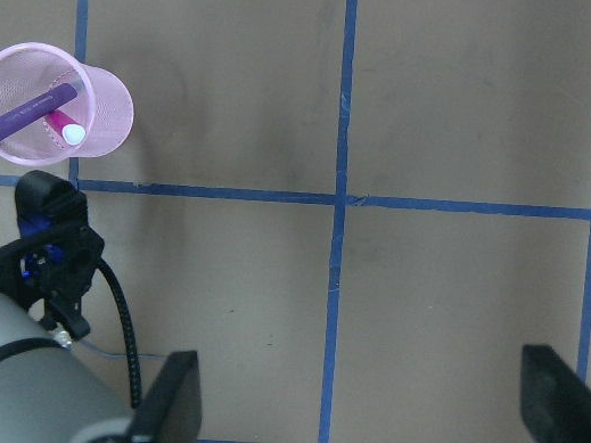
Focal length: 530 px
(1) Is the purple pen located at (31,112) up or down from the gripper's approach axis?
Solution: up
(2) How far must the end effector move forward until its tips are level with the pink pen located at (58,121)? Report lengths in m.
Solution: 0.254
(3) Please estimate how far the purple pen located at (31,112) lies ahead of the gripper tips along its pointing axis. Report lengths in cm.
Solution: 24.4
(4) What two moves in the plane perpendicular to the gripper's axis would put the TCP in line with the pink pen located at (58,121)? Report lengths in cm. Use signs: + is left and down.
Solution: (+21.1, -6.7)
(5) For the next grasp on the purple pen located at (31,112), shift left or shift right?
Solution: left
